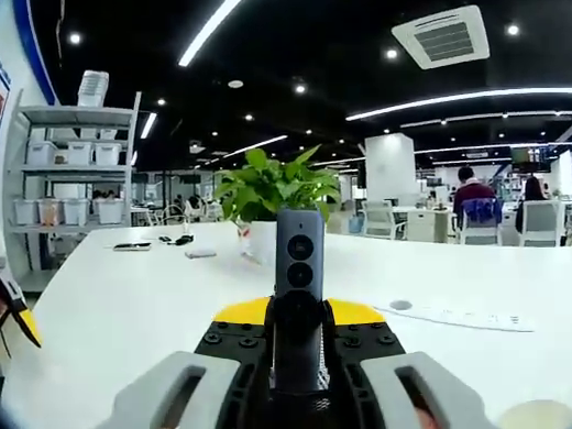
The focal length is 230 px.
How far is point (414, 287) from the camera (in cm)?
41.6
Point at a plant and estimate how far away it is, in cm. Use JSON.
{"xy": [266, 186], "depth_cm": 60.1}
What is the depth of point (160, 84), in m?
3.016
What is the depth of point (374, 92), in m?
3.494
